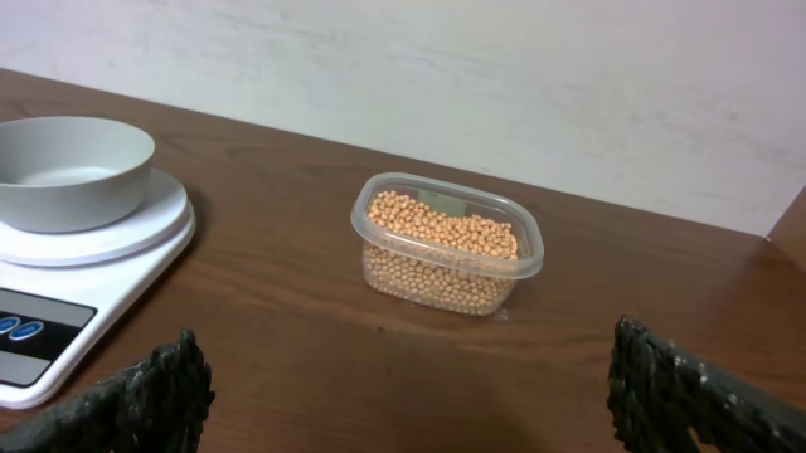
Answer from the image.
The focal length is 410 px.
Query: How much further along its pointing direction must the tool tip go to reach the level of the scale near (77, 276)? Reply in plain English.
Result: 0.171 meters from the fingertips.
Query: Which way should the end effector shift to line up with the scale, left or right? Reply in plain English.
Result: The answer is left.
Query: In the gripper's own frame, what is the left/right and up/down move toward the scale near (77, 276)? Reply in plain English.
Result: The gripper should go 0.228 meters left and 0.081 meters down.
